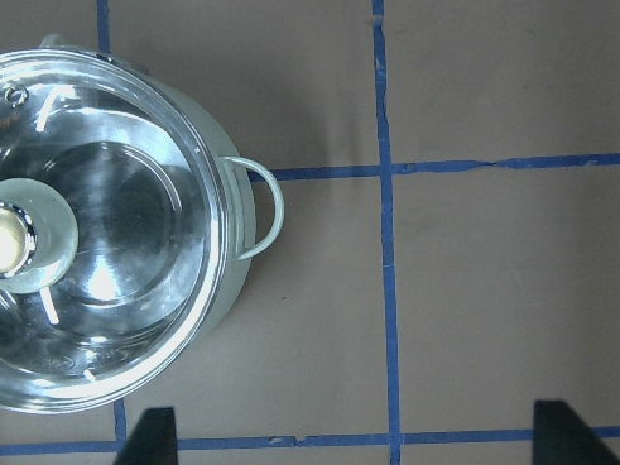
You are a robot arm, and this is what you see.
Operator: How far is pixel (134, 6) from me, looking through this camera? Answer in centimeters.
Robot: That's 51.0 cm.
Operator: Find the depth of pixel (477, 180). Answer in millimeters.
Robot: It's roughly 511 mm from the lens.
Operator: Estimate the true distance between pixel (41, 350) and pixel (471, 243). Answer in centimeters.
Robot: Close to 36.0 cm.
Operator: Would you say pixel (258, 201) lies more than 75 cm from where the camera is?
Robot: no
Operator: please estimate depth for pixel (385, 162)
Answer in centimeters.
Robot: Estimated at 51.3 cm.
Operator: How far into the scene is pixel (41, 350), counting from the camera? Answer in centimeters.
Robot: Maybe 44.6 cm.
